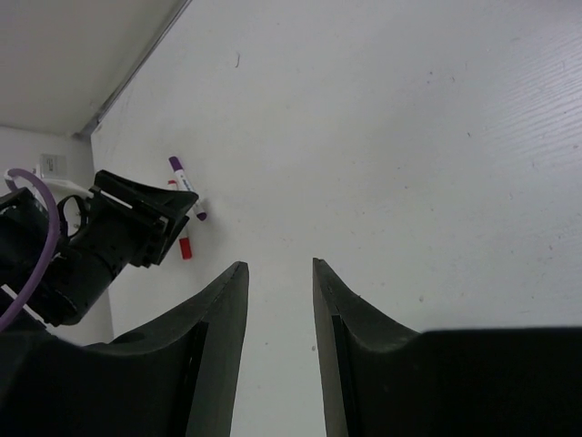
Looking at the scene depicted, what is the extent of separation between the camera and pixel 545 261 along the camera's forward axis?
8.99 inches

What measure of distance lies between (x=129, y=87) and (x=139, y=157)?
14.0 cm

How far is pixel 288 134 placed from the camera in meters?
0.381

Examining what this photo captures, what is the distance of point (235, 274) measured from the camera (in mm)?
123

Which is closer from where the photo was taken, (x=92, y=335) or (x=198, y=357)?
(x=198, y=357)

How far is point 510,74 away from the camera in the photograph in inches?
9.46

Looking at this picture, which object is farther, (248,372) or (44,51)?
(44,51)

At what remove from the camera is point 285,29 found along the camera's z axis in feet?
1.255

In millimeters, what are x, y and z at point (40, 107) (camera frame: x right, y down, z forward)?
(-511, -229, 719)

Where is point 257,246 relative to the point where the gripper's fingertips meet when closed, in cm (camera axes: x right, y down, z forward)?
(-3.5, 1.0, 26.6)

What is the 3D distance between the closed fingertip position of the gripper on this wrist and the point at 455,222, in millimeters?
173

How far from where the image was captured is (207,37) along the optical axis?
0.484 metres

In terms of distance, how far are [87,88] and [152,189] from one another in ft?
1.420

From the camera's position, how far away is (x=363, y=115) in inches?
12.57

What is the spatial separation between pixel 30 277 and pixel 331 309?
0.295m

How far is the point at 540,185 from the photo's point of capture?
0.753 feet

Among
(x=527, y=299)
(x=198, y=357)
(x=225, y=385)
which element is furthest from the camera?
(x=527, y=299)

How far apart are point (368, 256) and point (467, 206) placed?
9.3cm

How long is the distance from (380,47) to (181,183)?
33.0cm

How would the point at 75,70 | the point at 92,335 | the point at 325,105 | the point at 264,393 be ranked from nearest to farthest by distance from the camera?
the point at 325,105 → the point at 264,393 → the point at 75,70 → the point at 92,335

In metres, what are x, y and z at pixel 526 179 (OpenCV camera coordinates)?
(0.154, -0.027, 0.235)

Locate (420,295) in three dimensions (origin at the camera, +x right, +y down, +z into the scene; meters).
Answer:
(0.102, 0.059, 0.285)

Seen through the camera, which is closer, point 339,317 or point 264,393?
point 339,317

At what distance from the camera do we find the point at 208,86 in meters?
0.480

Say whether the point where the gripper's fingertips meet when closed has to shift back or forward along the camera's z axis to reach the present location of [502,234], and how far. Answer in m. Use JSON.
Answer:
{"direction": "forward", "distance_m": 0.096}

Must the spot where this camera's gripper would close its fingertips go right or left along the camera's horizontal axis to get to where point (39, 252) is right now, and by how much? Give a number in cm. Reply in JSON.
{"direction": "left", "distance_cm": 20.3}

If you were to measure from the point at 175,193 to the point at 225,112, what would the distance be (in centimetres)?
12.1
